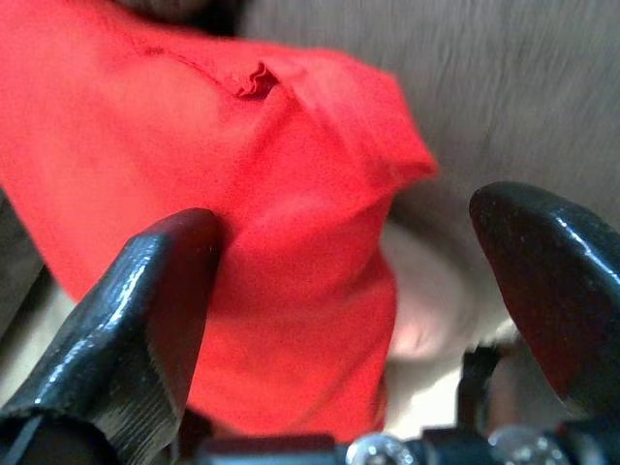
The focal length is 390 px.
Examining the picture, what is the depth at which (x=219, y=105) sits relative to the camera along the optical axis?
0.337 ft

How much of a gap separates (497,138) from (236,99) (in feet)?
0.264

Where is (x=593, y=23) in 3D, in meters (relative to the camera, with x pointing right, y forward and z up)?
(0.074, 0.103, 0.053)

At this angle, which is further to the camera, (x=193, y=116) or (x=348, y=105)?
(x=193, y=116)

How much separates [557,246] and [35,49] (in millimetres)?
186

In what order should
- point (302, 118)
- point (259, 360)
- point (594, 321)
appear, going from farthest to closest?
point (259, 360), point (302, 118), point (594, 321)

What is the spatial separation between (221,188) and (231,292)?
26 mm

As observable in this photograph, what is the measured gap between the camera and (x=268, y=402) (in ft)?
0.488

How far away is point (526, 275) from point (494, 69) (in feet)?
0.227

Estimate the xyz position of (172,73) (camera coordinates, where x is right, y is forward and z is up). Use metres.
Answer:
(-0.039, 0.113, 0.044)

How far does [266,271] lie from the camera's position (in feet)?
0.309

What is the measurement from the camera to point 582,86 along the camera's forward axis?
4.18 inches

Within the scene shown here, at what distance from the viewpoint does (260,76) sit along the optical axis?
3.73 inches

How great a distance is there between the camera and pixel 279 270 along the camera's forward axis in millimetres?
94

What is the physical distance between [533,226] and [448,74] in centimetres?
6.8

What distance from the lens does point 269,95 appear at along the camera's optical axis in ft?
0.290

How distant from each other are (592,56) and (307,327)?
0.106m

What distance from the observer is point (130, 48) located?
0.127 m

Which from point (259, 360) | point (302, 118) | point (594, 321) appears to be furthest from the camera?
point (259, 360)

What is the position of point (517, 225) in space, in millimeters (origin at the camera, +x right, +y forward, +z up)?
(43, 80, 0)

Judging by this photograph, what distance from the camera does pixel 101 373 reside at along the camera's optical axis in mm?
54

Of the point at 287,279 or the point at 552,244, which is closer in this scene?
the point at 552,244

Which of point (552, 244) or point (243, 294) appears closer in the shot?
point (552, 244)
